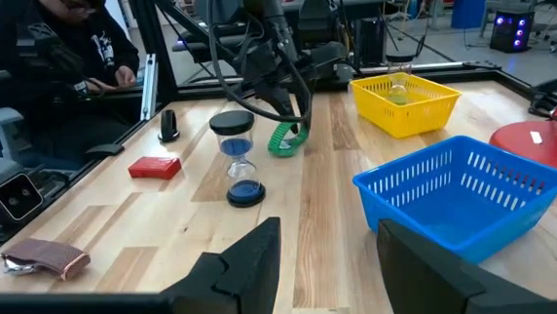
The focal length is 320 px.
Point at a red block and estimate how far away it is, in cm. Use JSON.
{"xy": [150, 167], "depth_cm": 43.2}
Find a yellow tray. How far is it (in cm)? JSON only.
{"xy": [417, 117], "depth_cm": 46.1}
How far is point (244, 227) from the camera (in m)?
0.33
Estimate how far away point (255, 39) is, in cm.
40.9
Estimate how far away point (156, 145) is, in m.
0.53
